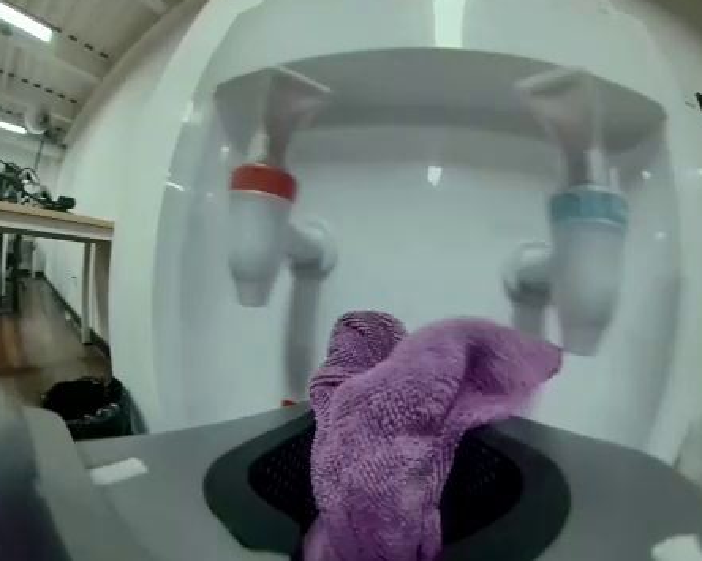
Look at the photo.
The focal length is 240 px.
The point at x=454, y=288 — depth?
90 mm

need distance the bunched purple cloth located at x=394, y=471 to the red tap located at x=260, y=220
85 mm

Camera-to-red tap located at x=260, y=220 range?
68 mm

